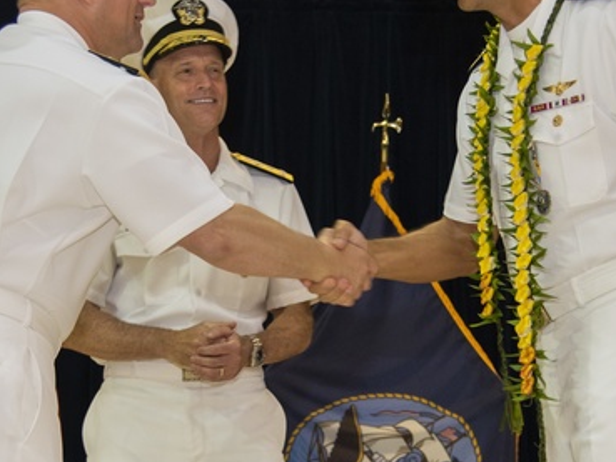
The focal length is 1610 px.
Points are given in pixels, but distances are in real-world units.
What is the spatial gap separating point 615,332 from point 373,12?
400cm

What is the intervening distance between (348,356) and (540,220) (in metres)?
2.87

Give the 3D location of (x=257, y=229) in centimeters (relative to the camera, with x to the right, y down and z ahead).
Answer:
(-9, 0, 295)

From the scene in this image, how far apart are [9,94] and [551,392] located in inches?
44.7

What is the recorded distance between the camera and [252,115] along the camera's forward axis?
6561 millimetres

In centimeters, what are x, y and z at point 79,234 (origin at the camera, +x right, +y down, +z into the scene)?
(-40, 1, 279)

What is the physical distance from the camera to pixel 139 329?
3.93 m

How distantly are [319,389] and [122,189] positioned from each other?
312cm

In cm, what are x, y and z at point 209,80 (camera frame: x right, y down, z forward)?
(-26, -40, 427)

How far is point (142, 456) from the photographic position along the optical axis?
12.7 ft

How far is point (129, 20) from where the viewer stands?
3143mm

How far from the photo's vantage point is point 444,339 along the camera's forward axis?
5902 millimetres

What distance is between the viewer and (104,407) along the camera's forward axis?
396 cm

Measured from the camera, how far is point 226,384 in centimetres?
395

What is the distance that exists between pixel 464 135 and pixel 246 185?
108 centimetres

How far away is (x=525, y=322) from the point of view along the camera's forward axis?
3050 mm

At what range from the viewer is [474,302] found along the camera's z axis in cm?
639
